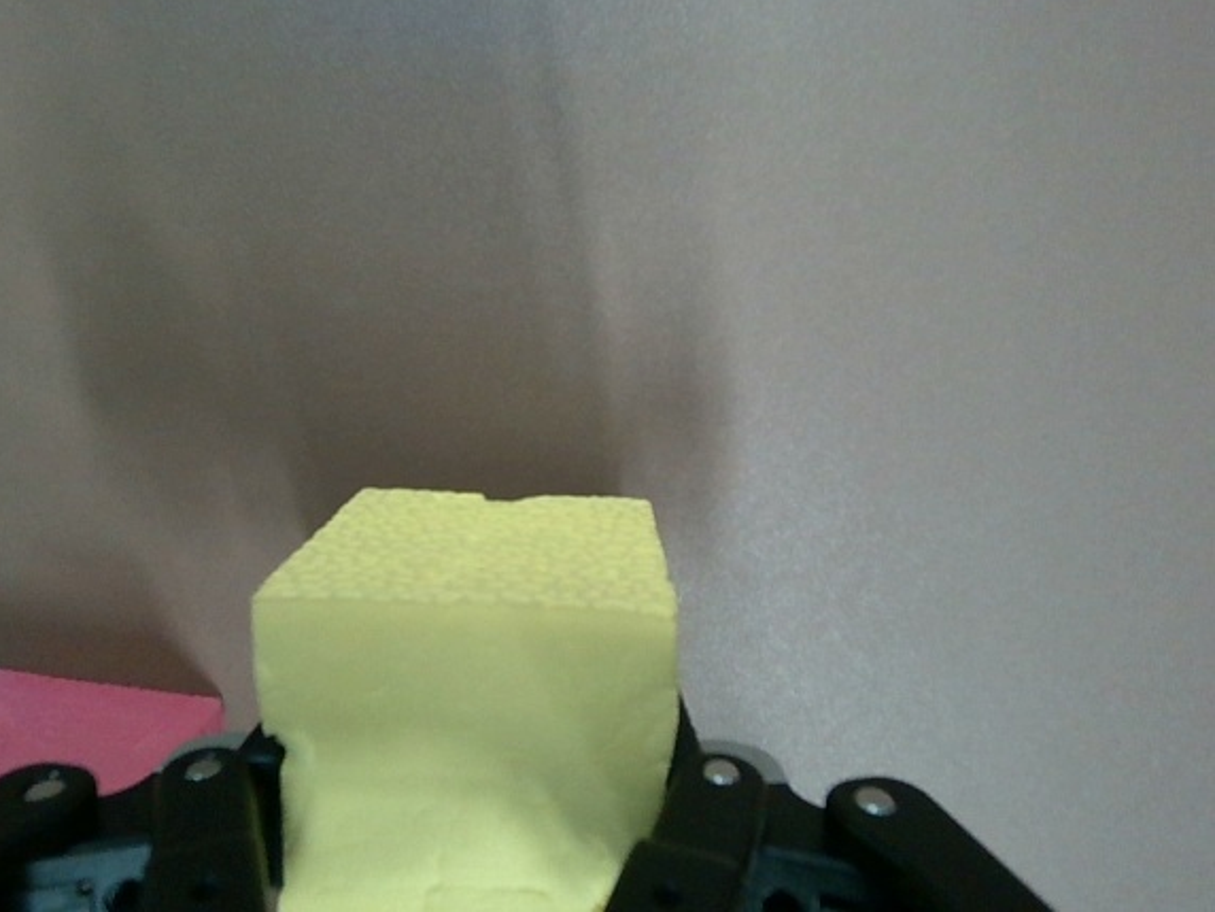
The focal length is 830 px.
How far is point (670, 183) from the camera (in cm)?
17.3
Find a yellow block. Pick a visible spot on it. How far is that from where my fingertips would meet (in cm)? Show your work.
Where the fingertips would meet: at (490, 722), depth ≈ 16.4 cm
Yellow block: at (466, 651), depth ≈ 11.3 cm
Ahead = object depth - fingertip depth = 11.3 - 16.4 = -5.1 cm
Right of the fingertips ≈ 0.0 cm
Down from the fingertips ≈ -2.9 cm
Distance = √(ahead² + right² + down²) = √((-5.1)² + 0.0² + (-2.9)²) = 5.9 cm
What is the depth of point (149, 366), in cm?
18.8
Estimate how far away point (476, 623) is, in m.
0.112
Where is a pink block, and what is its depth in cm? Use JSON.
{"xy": [13, 719], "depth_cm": 18.4}
